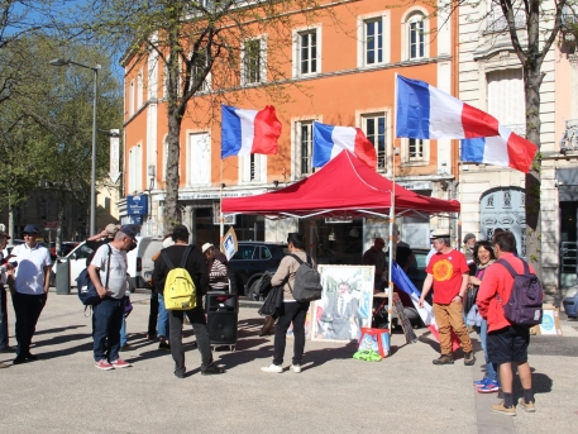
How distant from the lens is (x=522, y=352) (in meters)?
6.84

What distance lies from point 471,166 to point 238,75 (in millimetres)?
9527

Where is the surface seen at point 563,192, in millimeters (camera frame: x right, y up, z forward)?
(8201, 714, 21938)

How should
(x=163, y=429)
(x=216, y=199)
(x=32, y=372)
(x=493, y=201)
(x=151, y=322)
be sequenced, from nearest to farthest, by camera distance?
(x=163, y=429) → (x=32, y=372) → (x=151, y=322) → (x=493, y=201) → (x=216, y=199)

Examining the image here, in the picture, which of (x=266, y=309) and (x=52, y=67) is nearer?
(x=266, y=309)

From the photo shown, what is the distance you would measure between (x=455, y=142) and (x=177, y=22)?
1254cm

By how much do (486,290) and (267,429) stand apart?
2507 millimetres

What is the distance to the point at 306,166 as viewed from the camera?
2625 centimetres

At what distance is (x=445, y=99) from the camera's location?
38.2 feet

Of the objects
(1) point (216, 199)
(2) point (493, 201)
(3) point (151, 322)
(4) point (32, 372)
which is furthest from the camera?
(1) point (216, 199)

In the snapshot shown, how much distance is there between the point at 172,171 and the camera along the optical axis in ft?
47.3

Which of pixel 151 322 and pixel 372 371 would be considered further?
pixel 151 322

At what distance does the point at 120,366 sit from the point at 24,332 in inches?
52.7

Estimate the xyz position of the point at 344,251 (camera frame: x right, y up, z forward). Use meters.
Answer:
(1.95, -1.20, 25.37)

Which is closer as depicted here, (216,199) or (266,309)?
(266,309)

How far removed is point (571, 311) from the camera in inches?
603

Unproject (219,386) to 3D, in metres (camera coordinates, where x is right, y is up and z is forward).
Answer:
(-0.76, -1.84, 7.77)

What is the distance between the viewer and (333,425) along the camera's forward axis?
6263mm

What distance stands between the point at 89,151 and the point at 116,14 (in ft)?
106

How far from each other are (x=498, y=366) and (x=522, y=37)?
17.8m

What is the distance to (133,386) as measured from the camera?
301 inches

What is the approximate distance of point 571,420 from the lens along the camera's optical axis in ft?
21.8

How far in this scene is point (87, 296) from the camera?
8.53 meters
